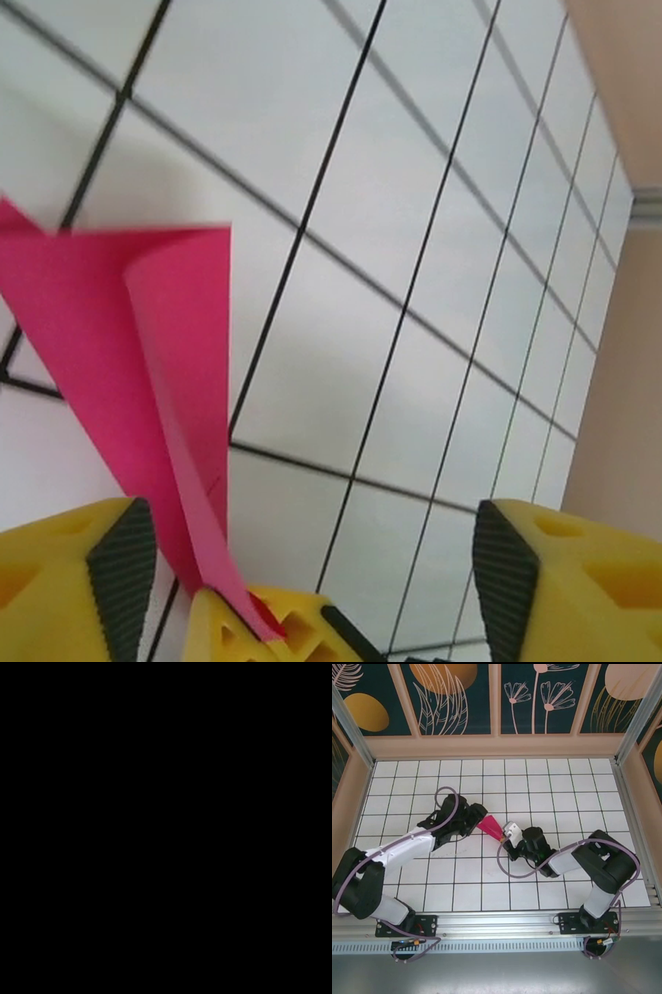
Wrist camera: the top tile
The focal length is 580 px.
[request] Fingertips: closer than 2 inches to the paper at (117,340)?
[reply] No
